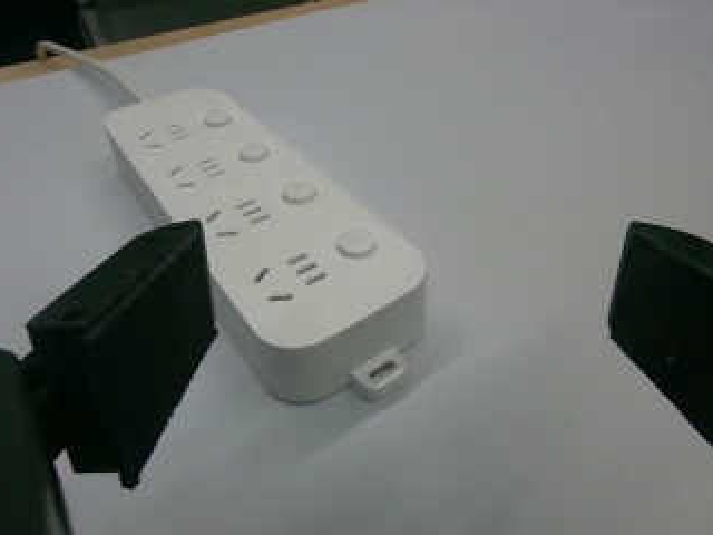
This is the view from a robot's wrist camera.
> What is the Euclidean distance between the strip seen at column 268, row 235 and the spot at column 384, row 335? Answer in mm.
60 mm
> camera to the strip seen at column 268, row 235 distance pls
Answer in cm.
19.0 cm
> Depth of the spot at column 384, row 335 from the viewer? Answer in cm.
17.1 cm
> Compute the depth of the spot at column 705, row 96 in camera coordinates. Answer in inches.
13.5 in
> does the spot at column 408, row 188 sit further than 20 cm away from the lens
yes
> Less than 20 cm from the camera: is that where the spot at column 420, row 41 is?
no
